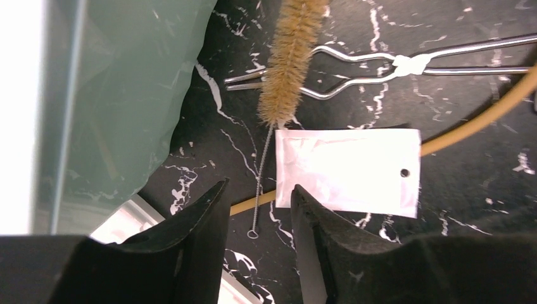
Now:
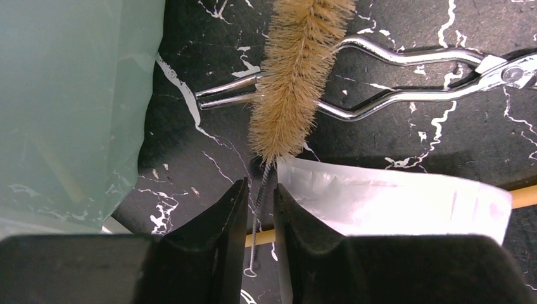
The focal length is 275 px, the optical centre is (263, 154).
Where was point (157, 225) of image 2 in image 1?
[177, 198]
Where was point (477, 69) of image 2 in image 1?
[393, 63]
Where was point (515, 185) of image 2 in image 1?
[428, 139]
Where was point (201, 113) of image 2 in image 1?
[222, 100]
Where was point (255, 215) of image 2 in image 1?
[258, 180]
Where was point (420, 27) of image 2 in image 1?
[361, 40]
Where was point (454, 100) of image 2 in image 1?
[384, 83]
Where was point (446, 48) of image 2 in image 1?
[376, 51]
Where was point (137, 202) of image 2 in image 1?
[163, 178]
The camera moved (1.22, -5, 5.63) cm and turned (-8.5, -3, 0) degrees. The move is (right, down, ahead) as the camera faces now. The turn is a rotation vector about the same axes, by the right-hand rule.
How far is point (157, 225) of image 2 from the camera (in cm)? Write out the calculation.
In image 1: (177, 198)
Lens distortion: small
With the camera's turn undone = (177, 198) rotated by (8.5, 3, 0) degrees = (194, 156)
Parallax in y = 156 - 225 = -69 px
Pixels from centre = 156 - 154 = 2 px
Depth = (focal length * move down - pixels from centre * move ahead) / parallax = (275 * (-5) - 2 * 5.63) / (-69) = (-1375 - 11.26) / (-69) = -1386.26 / (-69) = 20.1 cm
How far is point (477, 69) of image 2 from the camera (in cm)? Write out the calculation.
In image 1: (393, 63)
Lens distortion: small
With the camera's turn undone = (393, 63) rotated by (8.5, 3, 0) degrees = (420, 12)
Parallax in x = 420 - 477 = -57 px
Pixels from centre = 420 - 263 = 157 px
Depth = (focal length * move right - pixels from centre * move ahead) / parallax = (275 * 1.22 - 157 * 5.63) / (-57) = (335.5 - 883.91) / (-57) = -548.41 / (-57) = 9.6 cm
